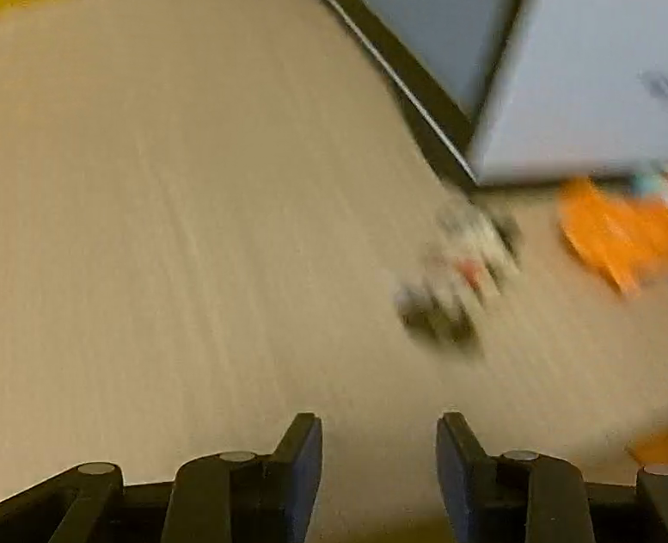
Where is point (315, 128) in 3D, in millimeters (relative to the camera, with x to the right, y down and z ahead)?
(-9, -70, 309)

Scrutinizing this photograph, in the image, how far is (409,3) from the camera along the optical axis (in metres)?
0.297

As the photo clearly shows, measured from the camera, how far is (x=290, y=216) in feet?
0.849

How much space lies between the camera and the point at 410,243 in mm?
259

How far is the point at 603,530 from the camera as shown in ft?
0.276

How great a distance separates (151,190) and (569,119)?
0.609ft

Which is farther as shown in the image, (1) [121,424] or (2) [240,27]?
(2) [240,27]

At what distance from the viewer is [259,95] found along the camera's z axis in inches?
12.83

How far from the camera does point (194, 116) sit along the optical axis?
303mm

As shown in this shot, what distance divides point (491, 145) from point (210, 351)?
0.147 metres

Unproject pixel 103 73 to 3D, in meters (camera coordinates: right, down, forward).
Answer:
(-0.126, -0.107, 0.321)

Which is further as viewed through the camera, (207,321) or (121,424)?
(207,321)

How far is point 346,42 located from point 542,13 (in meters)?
0.185

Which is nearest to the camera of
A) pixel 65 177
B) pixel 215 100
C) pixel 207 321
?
pixel 207 321

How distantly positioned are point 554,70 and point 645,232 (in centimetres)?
8.3

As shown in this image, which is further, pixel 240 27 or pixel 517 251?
pixel 240 27

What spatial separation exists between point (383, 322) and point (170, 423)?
0.274ft

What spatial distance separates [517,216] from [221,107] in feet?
0.506

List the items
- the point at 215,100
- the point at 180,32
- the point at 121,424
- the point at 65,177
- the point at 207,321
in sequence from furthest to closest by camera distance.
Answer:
the point at 180,32
the point at 215,100
the point at 65,177
the point at 207,321
the point at 121,424

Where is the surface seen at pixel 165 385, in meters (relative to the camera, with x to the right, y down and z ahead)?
(-0.053, 0.035, 0.192)

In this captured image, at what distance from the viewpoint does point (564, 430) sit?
20.3cm

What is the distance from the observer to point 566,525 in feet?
0.248

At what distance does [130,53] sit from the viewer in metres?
0.342
